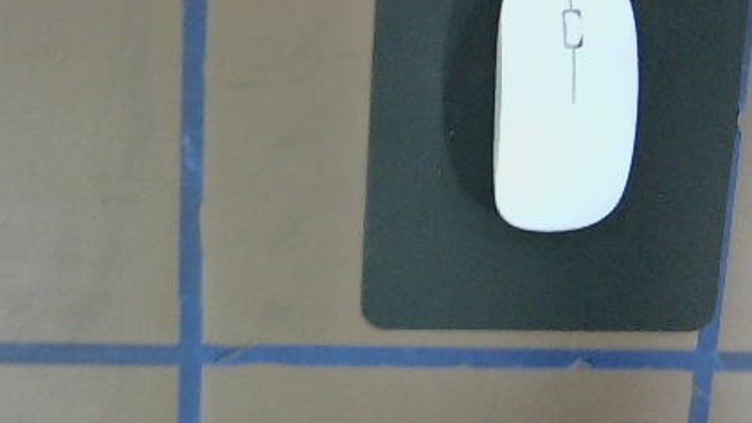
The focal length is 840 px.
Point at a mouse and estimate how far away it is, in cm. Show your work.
Position in the image: (567, 94)
Opposite edges: (496, 96), (638, 100)
Size in pixels = sqrt((638 - 496)^2 + (100 - 96)^2) = 142 px
True size: about 6.0 cm
Depth = focal length * true size / size in pixels = 840 * 6.0 / 142 = 35.5 cm
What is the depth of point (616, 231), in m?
0.373
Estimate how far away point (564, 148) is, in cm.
34.0
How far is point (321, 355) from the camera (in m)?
0.371
